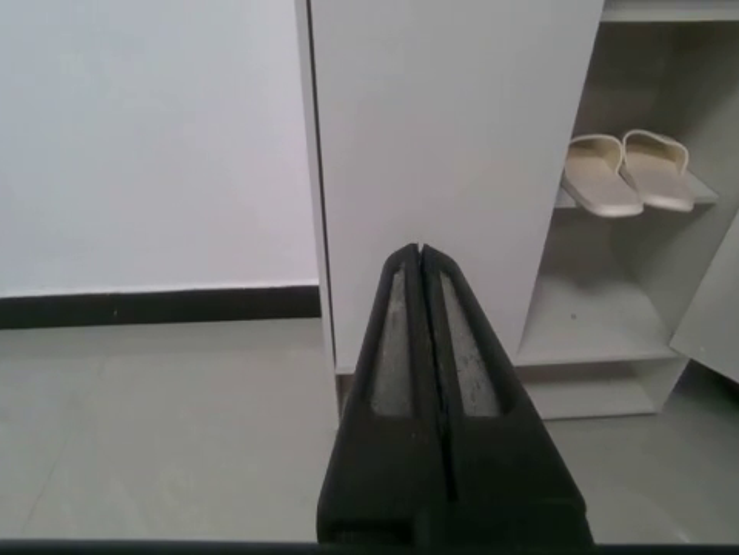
depth from camera for the surface at (478, 33)
Tell me briefly.
I'd estimate 34.5 centimeters.
Find the depth of the surface at (117, 269). Tell me briefly.
Approximately 68.9 centimeters.
Need to know the nearer one: the surface at (693, 185) or the surface at (60, 195). Tell me briefly.
Should be the surface at (693, 185).
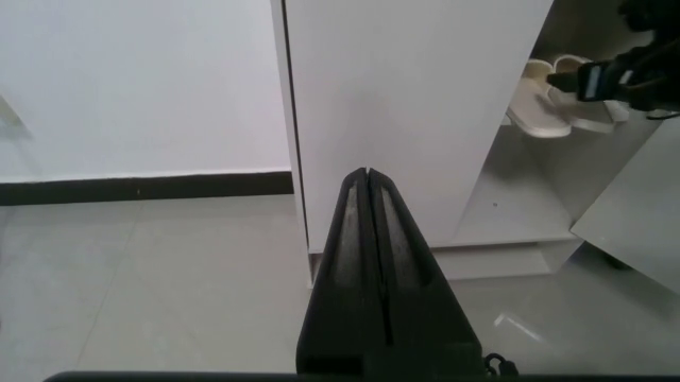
depth from camera for the surface at (200, 326)
Tell me briefly.
I'd estimate 52.6 centimeters.
Find the depth of the surface at (423, 59). Tell me briefly.
Approximately 27.9 centimeters.
Need to know the nearer one: the surface at (220, 244) or the surface at (537, 90). Tell me briefly.
Should be the surface at (537, 90).
